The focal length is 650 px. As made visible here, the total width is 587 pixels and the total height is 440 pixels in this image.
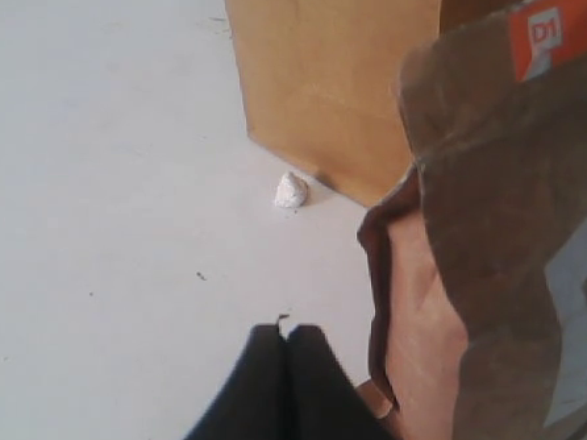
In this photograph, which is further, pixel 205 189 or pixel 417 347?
pixel 205 189

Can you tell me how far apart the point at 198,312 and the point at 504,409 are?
156 mm

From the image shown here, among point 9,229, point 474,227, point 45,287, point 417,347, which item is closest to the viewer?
point 474,227

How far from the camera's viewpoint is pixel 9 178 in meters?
0.404

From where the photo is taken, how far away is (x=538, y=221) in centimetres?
16.1

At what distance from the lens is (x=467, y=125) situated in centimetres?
13.7

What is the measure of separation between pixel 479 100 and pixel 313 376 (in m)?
0.072

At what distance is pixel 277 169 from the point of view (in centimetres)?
37.5

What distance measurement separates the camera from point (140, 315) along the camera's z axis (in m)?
0.306

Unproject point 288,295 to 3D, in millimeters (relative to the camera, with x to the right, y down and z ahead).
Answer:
(-2, 35, 303)

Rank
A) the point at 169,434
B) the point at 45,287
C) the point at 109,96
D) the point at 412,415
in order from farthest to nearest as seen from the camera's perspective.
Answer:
the point at 109,96, the point at 45,287, the point at 169,434, the point at 412,415

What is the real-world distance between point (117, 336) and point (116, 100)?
21.7 centimetres

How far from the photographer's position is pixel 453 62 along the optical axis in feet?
0.431

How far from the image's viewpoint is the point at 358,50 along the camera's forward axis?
0.898 feet

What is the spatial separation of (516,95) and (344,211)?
202mm

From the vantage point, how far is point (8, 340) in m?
0.306

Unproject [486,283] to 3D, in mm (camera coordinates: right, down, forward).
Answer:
(45, 15, 155)

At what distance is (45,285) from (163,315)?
0.233 feet

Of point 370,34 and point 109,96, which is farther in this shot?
point 109,96

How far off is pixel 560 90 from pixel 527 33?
0.019 m

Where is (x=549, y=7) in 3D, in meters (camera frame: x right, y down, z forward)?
(0.053, -0.044, 0.135)

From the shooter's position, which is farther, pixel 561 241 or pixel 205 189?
pixel 205 189

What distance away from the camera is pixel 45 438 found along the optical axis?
26.5 centimetres
